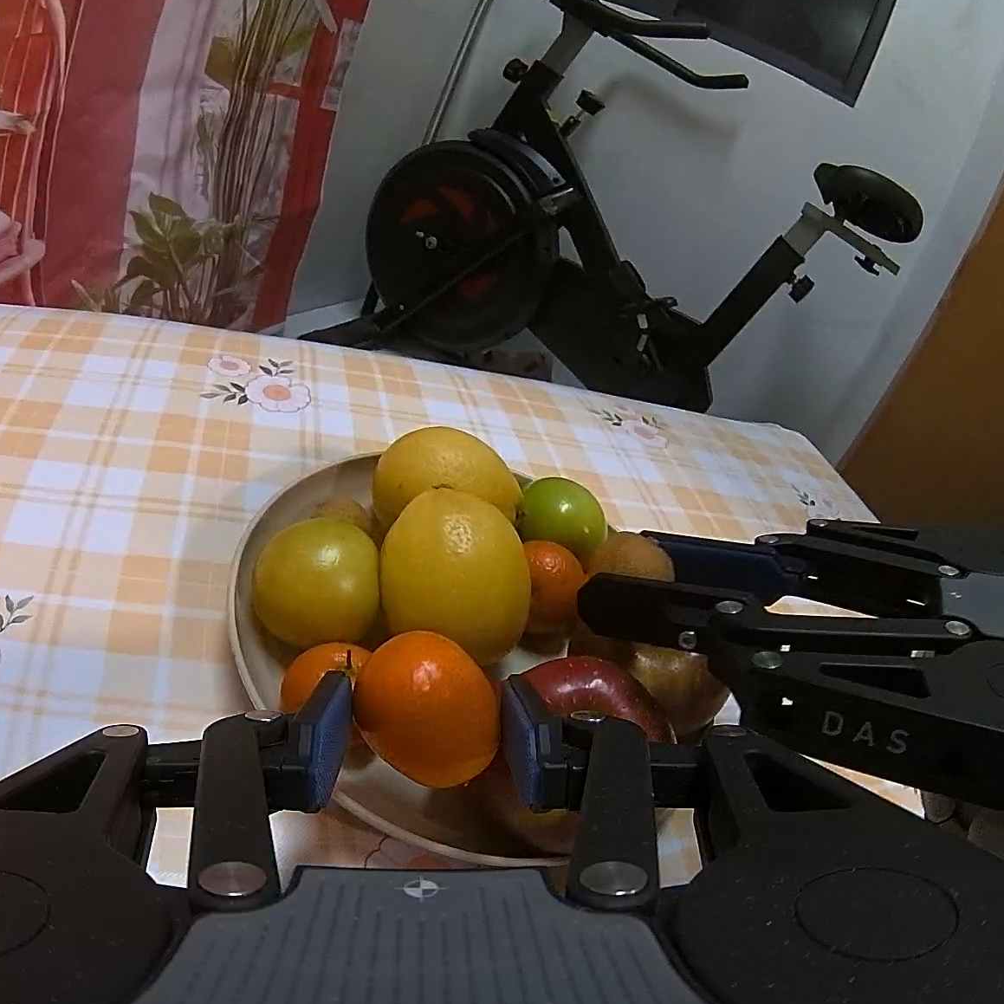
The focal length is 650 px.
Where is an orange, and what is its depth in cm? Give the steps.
Location: (424, 700)
Endpoints: (372, 654), (485, 767)
Apparent size = √((485 − 372)² + (767 − 654)²) = 160 px
Actual size ≈ 3.8 cm
Depth = focal length × actual size / apparent size = 650 × 3.8 / 160 = 15.4 cm
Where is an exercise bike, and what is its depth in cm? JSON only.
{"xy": [467, 219], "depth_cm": 122.6}
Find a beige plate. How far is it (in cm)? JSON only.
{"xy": [447, 821], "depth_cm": 19.1}
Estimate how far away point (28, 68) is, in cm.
37.3
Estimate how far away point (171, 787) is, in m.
0.092
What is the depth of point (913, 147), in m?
0.844
